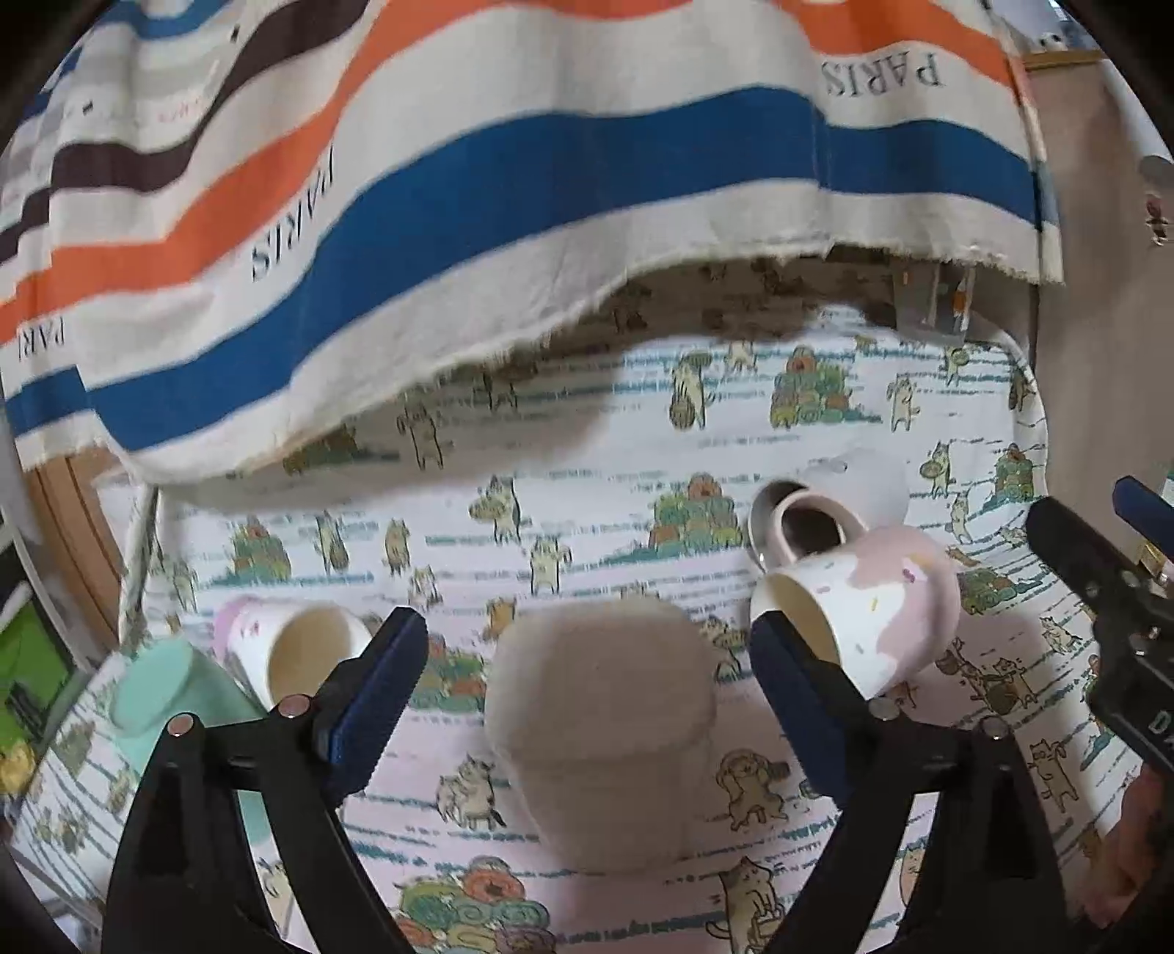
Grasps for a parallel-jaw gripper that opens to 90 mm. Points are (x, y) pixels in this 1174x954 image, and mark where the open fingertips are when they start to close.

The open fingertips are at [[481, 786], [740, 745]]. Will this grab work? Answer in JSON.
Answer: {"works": true}

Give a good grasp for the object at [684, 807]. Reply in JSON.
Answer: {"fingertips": [[478, 729], [740, 715]]}

